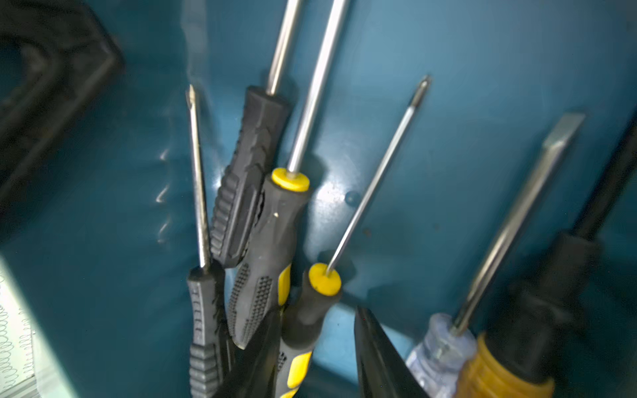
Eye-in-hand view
Calculate the gripper-frame translation, excluding approach, that aligns the gripper with the storage box @ x=465, y=103. Roughly is fine. Right 4 cm / up 8 cm
How far is the thin screwdriver @ x=324, y=280 from where the fingertips are? Roughly is fine. 2 cm
Along the gripper's forward direction, how far do the fingertips have left to the storage box @ x=465, y=103? Roughly is fine. 1 cm
